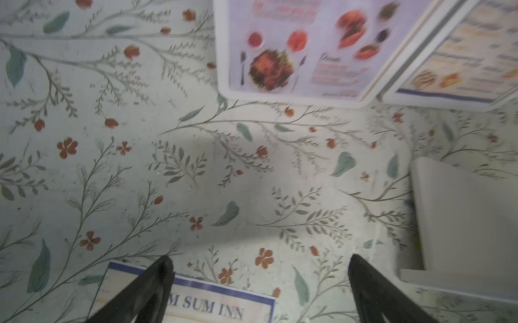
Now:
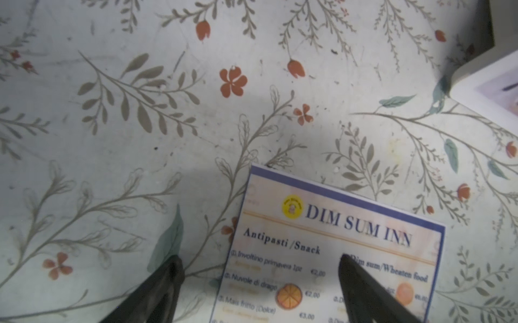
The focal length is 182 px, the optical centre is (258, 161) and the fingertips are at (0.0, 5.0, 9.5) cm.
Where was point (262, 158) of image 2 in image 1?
[100, 186]
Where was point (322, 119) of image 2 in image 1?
[138, 145]
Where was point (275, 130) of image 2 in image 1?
[105, 165]
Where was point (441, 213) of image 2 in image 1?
[248, 172]
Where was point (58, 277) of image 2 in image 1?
out of view
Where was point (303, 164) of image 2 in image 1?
[132, 178]
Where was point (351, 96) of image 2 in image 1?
[156, 124]
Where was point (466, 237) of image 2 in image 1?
[274, 180]
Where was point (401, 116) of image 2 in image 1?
[197, 122]
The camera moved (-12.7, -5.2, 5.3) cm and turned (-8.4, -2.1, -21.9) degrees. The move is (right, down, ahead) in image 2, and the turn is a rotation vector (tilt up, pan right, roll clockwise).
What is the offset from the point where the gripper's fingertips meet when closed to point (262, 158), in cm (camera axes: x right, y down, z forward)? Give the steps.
Match in image 1: (100, 186)
Lens distortion: small
With the camera's turn undone = (100, 186) rotated by (8.4, 2.1, 21.9) degrees = (116, 101)
Shift in x = 116 - 262 = -146 px
Pixels from centre = 116 - 258 = -142 px
Depth = (focal length · move right - pixels from centre · move ahead) / shift = (182 · (-12.7) - (-142) · 5.3) / (-146) = (-2311.4 - (-752.6)) / (-146) = -1558.8 / (-146) = 10.7 cm
Right of the camera = (x - centre x) · depth / focal length = (262 - 258) · 10.7 / 182 = 0.2 cm
Down from the camera = (y - centre y) · depth / focal length = (158 - 161) · 10.7 / 182 = -0.2 cm
Offset = (right, down, depth) - fingertips = (0.2, -0.2, 10.7) - (0.0, 5.0, 9.5) = (0.2, -5.2, 1.2) cm
Would closing now pinch that exact spot? no
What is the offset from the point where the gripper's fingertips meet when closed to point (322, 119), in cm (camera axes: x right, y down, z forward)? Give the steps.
Match in image 1: (138, 145)
Lens distortion: small
With the camera's turn undone = (138, 145) rotated by (8.4, 2.1, 21.9) degrees = (162, 75)
Shift in x = 162 - 322 = -160 px
Pixels from centre = 162 - 258 = -96 px
Depth = (focal length · move right - pixels from centre · move ahead) / shift = (182 · (-12.7) - (-96) · 5.3) / (-160) = (-2311.4 - (-508.8)) / (-160) = -1802.6 / (-160) = 11.3 cm
Right of the camera ≈ 3.9 cm
Down from the camera ≈ -2.4 cm
Offset = (right, down, depth) - fingertips = (3.9, -2.4, 11.3) - (0.0, 5.0, 9.5) = (3.9, -7.4, 1.8) cm
Would closing now pinch that exact spot? no
